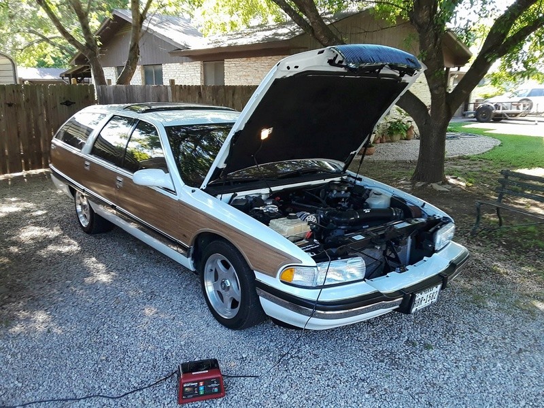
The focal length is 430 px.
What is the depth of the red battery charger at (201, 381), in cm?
277.3
